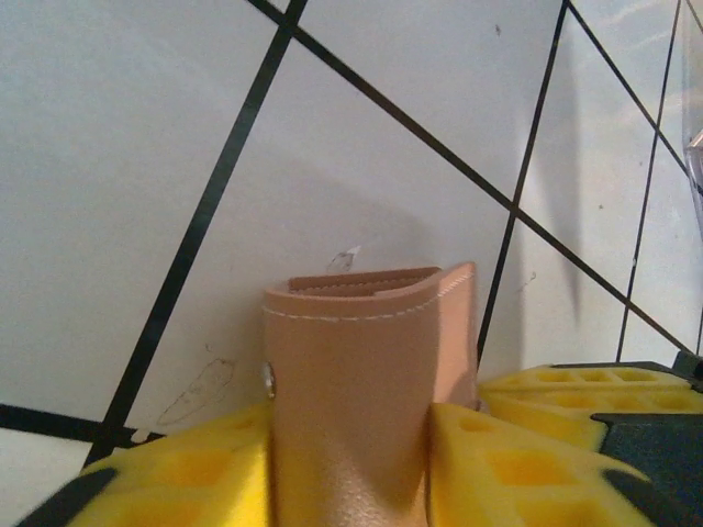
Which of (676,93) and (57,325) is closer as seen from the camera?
(57,325)

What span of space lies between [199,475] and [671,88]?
0.305 m

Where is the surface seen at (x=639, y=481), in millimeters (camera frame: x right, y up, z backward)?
(42, -31, -62)

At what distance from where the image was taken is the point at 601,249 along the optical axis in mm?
196

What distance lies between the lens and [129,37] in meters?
0.086

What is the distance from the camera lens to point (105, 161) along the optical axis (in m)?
0.084

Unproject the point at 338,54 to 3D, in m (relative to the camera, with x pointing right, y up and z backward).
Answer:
(-0.003, 0.056, -0.115)

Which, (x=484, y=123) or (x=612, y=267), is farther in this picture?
(x=612, y=267)

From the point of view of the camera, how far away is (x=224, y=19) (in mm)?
98

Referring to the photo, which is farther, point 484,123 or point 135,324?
point 484,123

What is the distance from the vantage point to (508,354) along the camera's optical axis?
0.155m

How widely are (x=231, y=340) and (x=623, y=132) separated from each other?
21.3 centimetres

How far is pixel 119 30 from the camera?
8.5 cm

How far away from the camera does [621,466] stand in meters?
0.065

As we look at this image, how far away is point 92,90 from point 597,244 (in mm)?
197

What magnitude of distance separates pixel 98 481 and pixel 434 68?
13.5 cm

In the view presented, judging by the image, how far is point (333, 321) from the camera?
2.68 inches

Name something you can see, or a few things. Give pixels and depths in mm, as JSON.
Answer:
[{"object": "card holder", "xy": [353, 352], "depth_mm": 69}]
